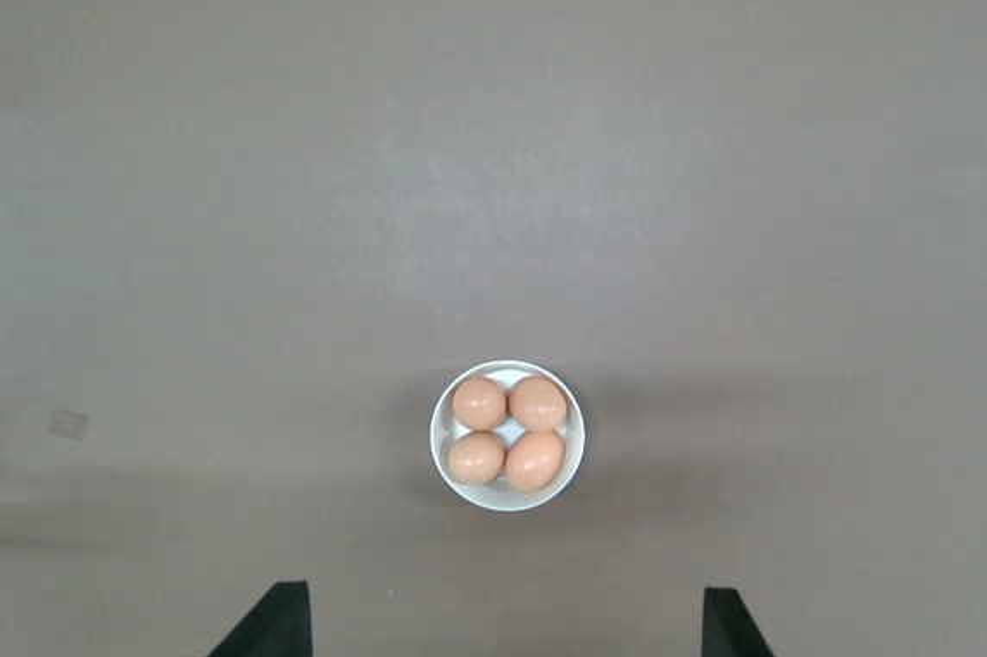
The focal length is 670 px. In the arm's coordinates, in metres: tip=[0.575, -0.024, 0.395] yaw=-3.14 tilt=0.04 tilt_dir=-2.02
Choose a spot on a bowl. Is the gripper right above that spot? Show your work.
Bowl: pixel (506, 437)
Spot straight below the gripper: (531, 396)
Gap right in the image ≈ -0.021 m
Gap up in the image ≈ -0.037 m
Image right, in the arm's axes = (cos(yaw), sin(yaw)) = (cos(-3.14), sin(-3.14)) = (-1.000, -0.002)
Image up, in the arm's axes = (-sin(yaw), cos(yaw)) = (0.002, -1.000)
Move = gap right × image right + gap up × image up = -0.021 × (-1.000, -0.002) + (-0.037) × (0.002, -1.000) = (0.021, 0.037) m
New position = tip + move = (0.575, -0.024) + (0.021, 0.037) = (0.596, 0.013) m
Distance to move = √(0.021² + 0.037²) = 0.043 m
Lined up (within 0.02 m)? 0.043 ≥ 0.02, so no
